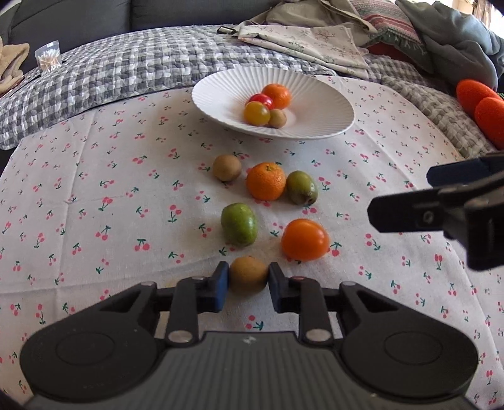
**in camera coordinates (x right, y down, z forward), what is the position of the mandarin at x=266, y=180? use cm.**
1.6, -2.8, 20.4

